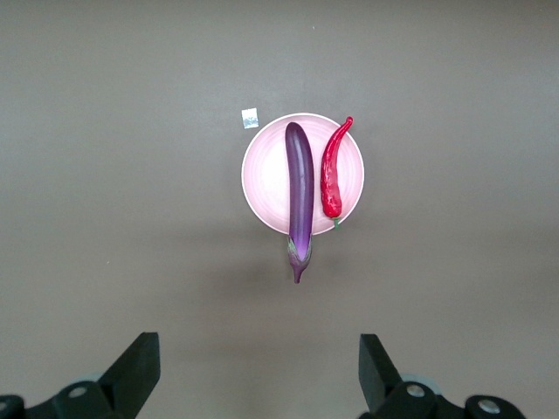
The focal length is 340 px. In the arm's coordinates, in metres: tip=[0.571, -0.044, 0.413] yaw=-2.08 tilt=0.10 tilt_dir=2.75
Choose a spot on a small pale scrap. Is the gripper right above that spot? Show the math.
Small pale scrap: at (251, 116)
Where the gripper would land: (272, 204)
Offset right in the picture ~ -0.031 m
Offset up in the picture ~ 0.144 m
Picture right, in the arm's axes = (cos(yaw), sin(yaw)) = (cos(-2.08), sin(-2.08)) = (-0.487, -0.873)
Picture up, in the arm's axes = (-sin(yaw), cos(yaw)) = (0.873, -0.487)
Move = offset right * picture right + offset up * picture up = -0.031 * (-0.487, -0.873) + 0.144 * (0.873, -0.487) = (0.141, -0.043) m
Target = tip + move = (0.571, -0.044) + (0.141, -0.043) = (0.712, -0.087) m
Distance to move = sqrt(0.141**2 + (-0.043)**2) = 0.147 m
Lined up (within 0.02 m)? 0.147 >= 0.02, so no
